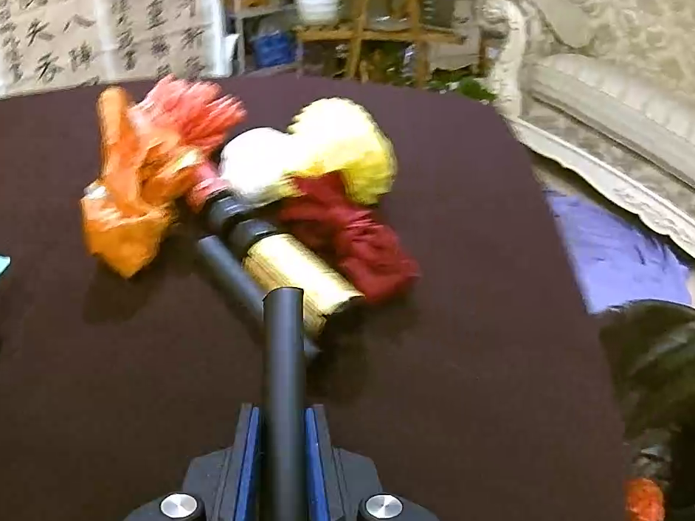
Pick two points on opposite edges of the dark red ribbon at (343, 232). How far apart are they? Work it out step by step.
Physical size ≈ 6.8 cm
Edges: (292, 181), (402, 291)
Size in the image = √((402 − 292)² + (291 − 181)²) = 156 px
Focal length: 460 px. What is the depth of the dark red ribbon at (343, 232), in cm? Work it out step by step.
Distance = focal length × physical size / size in the image = 460 × 6.8 / 156 = 20.1 cm
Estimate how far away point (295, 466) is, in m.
0.11
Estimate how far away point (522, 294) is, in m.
0.19
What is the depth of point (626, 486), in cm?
12.3
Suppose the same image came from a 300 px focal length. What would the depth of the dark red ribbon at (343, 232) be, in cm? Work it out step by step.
Distance = focal length × physical size / size in the image = 300 × 6.8 / 156 = 13.1 cm
